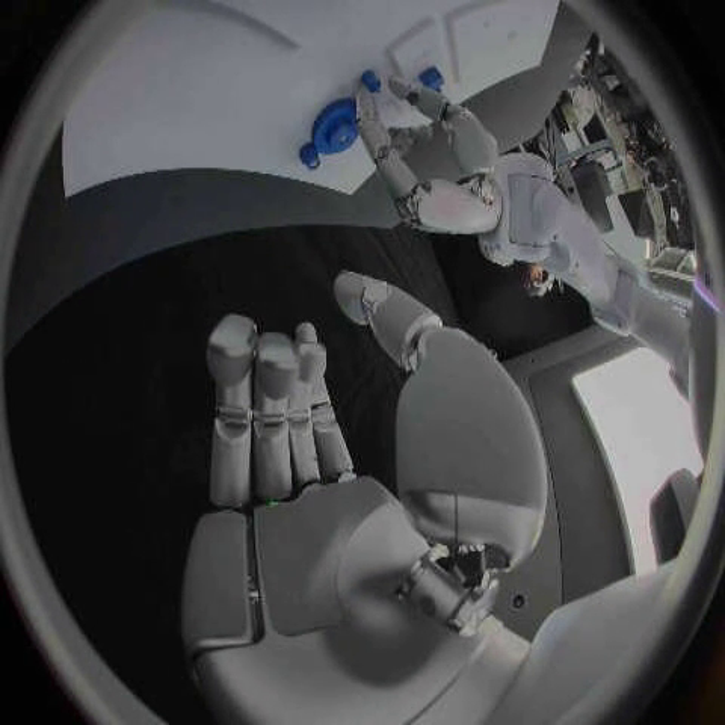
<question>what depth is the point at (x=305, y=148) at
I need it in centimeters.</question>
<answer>Around 17.4 cm.</answer>
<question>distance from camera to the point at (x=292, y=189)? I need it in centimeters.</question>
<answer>Around 24.0 cm.</answer>
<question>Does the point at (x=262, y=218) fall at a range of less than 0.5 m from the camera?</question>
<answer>Yes.</answer>
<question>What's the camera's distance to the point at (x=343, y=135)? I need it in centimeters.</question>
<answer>Around 16.9 cm.</answer>
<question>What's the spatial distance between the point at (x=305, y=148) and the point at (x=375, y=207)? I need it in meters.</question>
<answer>Around 0.364 m.</answer>
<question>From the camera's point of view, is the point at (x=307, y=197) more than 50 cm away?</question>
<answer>No.</answer>
